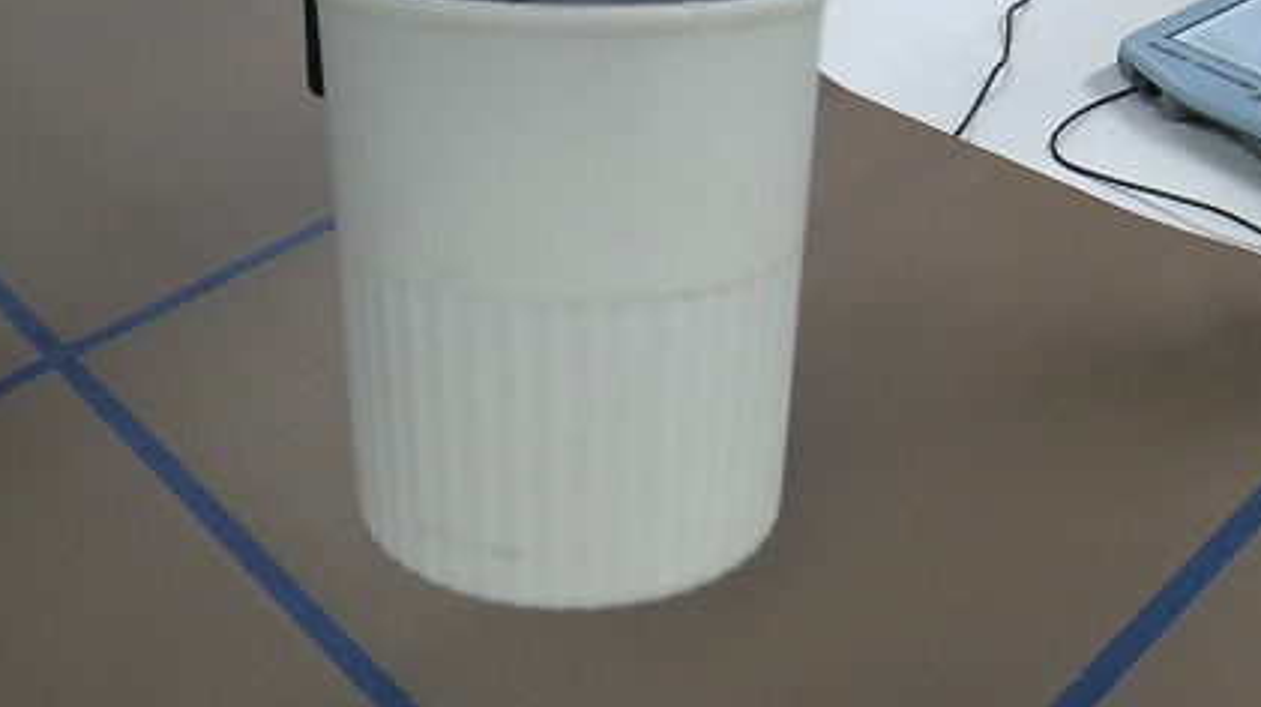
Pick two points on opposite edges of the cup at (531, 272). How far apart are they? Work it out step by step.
Physical size ≈ 8.5 cm
Edges: (343, 267), (798, 280)
Size in the image = √((798 - 343)² + (280 - 267)²) = 455 px
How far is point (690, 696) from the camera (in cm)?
44.4
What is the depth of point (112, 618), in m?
0.479
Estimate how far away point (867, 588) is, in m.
0.474
